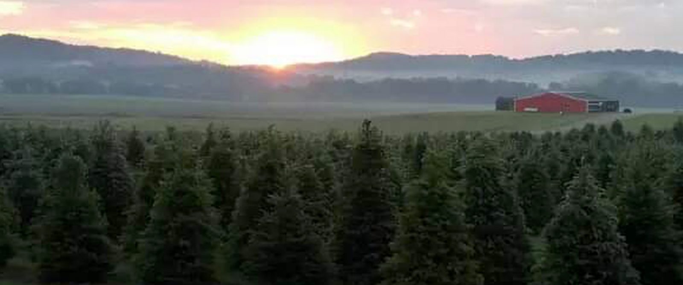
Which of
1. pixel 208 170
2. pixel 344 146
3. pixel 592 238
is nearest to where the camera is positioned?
pixel 592 238

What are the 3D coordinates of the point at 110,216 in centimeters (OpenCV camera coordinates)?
(-943, 303, 3912)

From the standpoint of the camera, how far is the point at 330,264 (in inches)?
1212

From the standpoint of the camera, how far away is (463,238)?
2644 cm

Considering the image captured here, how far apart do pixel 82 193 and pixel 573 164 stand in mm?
34984

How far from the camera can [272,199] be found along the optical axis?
30.6m

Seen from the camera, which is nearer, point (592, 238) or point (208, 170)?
point (592, 238)

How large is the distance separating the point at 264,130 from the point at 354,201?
13.6m

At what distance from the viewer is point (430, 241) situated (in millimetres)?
25984

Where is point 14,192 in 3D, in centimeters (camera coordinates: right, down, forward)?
(-1367, 211, 4006)

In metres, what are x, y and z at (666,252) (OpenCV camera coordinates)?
(10.11, 3.41, 29.73)

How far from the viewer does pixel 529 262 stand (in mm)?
31250

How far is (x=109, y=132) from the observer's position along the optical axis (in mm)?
41375

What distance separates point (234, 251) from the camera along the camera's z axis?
3428cm

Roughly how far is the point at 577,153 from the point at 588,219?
39780mm

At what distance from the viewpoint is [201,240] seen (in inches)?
1197

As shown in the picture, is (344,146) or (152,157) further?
(344,146)

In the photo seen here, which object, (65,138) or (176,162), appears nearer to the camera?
(176,162)

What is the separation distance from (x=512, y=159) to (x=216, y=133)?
21664mm

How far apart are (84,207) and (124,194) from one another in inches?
289

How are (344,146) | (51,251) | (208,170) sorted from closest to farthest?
(51,251) → (208,170) → (344,146)

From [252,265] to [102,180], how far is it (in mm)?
10947

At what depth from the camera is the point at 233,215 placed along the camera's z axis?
113 ft
